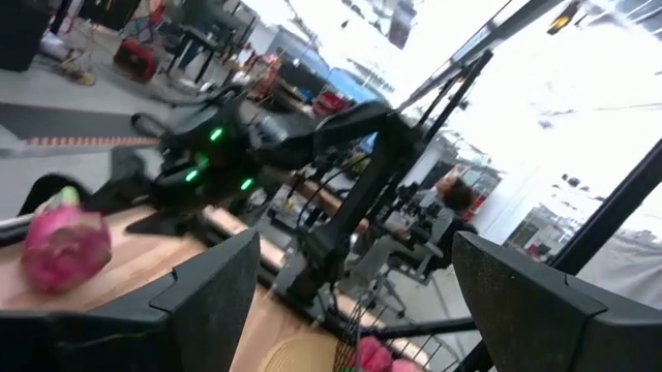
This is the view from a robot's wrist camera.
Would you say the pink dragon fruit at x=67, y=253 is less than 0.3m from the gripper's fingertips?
no
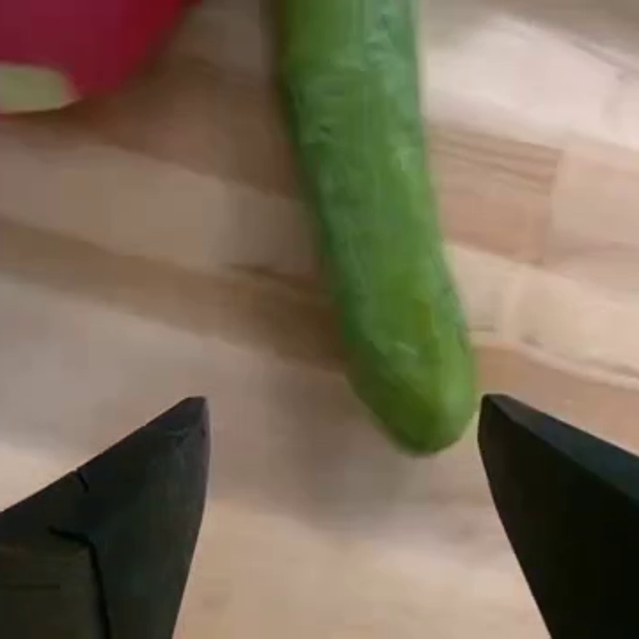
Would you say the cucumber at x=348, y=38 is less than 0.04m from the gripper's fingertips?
no
